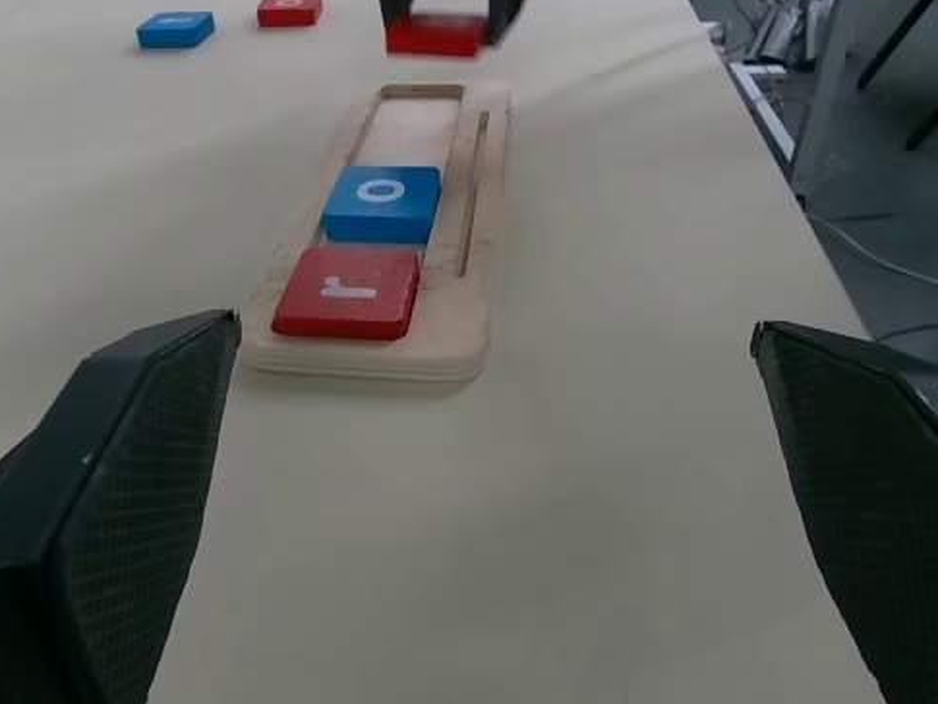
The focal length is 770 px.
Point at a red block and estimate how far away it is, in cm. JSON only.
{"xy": [291, 8], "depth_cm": 38.3}
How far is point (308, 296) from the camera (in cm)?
17.9
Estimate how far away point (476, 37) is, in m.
0.265
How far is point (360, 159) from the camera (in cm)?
25.3
